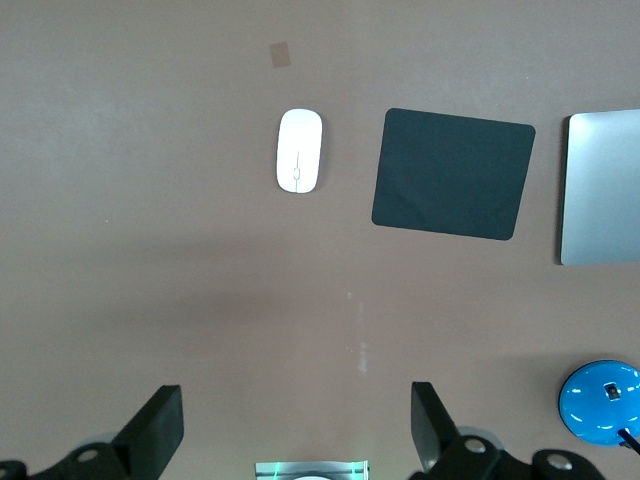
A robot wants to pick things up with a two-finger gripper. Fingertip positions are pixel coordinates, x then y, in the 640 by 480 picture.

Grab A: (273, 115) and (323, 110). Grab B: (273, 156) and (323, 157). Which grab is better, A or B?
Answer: B

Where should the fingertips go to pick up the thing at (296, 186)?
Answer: [[271, 151], [327, 156]]

